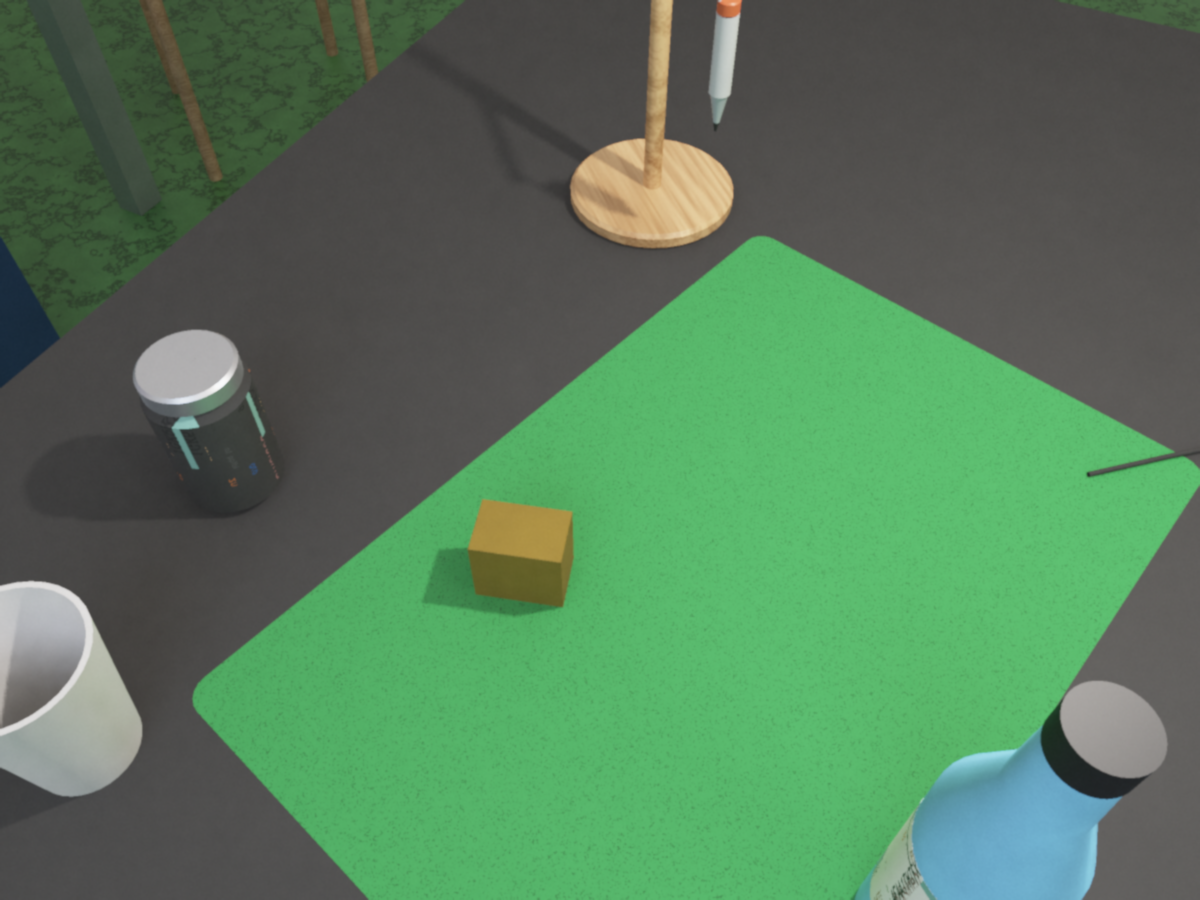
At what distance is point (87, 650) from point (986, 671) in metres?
0.46

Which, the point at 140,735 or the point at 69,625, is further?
the point at 140,735

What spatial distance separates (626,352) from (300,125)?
6.108ft

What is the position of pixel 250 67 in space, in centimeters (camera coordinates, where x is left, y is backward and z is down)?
(85.7, -244.8, -93.8)

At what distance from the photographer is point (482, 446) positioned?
65.7 centimetres

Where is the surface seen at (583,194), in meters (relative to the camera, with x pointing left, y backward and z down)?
(0.013, -0.803, -0.205)

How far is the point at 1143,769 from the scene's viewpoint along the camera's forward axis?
0.937 feet

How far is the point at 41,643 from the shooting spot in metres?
0.50

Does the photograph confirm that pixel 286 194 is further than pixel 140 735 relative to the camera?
Yes

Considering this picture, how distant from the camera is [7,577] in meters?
0.59

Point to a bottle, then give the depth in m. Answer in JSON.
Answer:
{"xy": [1025, 807], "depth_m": 0.323}

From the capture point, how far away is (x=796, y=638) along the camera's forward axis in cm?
56.9

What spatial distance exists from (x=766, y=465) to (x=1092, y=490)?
207 millimetres

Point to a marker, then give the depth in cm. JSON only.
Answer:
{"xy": [723, 55], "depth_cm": 62.7}

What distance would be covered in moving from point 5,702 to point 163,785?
0.289 ft

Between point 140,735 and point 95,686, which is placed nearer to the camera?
point 95,686

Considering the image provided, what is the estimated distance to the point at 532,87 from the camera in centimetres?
92.5

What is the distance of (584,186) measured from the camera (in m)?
0.81

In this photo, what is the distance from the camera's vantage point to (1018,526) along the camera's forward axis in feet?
2.03
